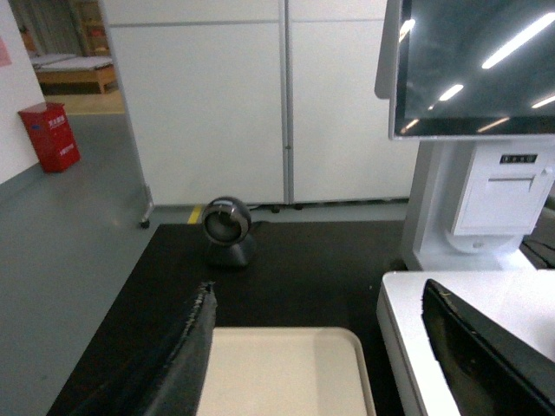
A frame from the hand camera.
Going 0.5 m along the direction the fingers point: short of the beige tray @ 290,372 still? No
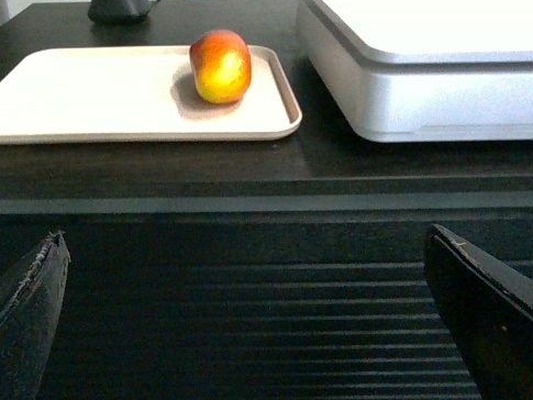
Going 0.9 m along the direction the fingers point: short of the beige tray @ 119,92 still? No
